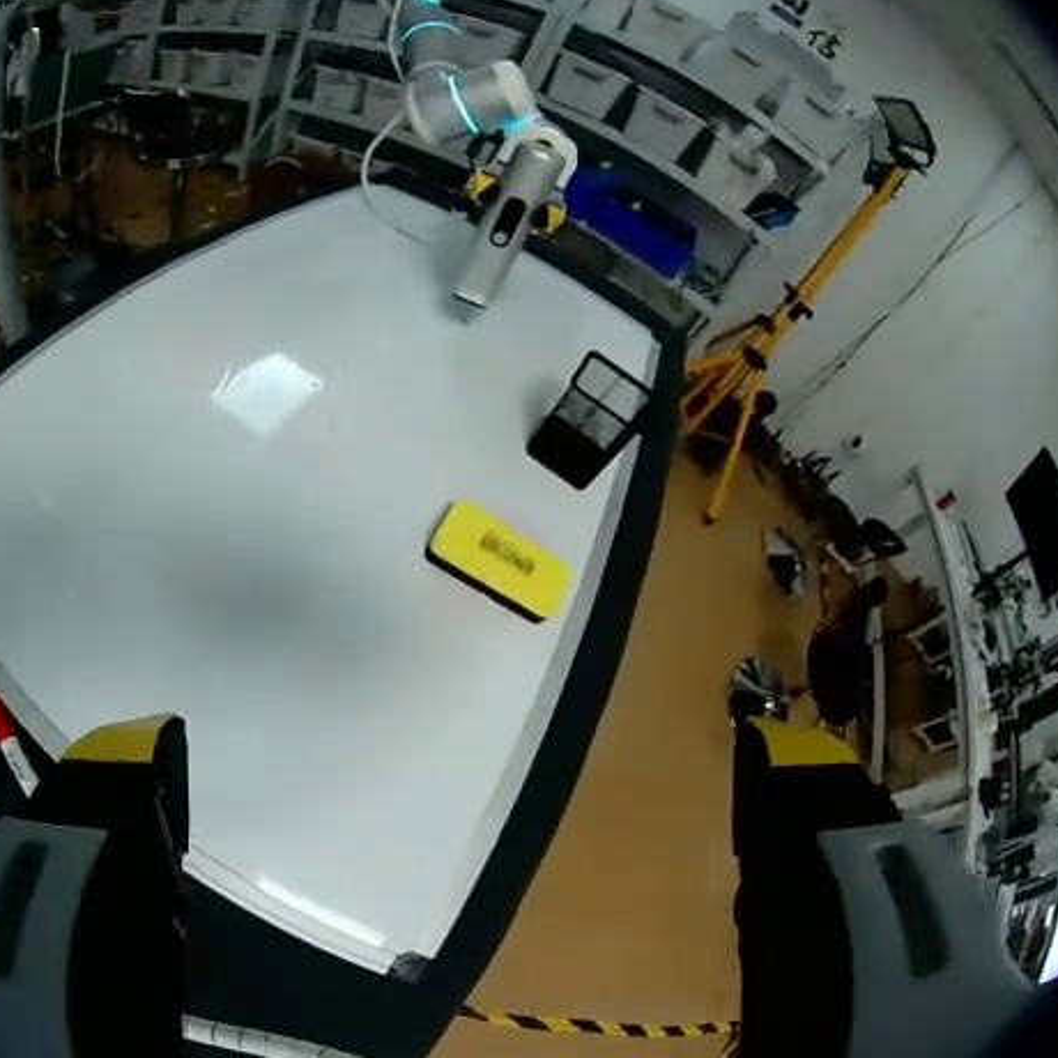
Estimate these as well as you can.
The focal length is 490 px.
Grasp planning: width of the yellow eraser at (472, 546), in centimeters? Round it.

5 centimeters

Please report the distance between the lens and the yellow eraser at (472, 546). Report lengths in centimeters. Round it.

36 centimeters

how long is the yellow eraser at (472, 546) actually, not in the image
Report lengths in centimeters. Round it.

11 centimeters

